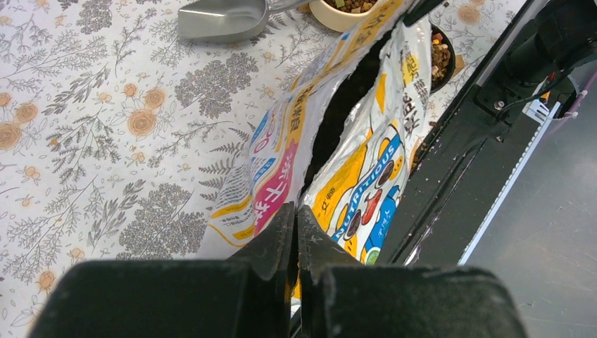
* **point (152, 174) camera depth:** 41.8 cm
* **depth to point (142, 214):** 40.5 cm
* **point (446, 258) camera distance:** 41.5 cm
* **point (409, 245) range from camera:** 41.8 cm
* **point (434, 246) camera distance:** 41.8 cm
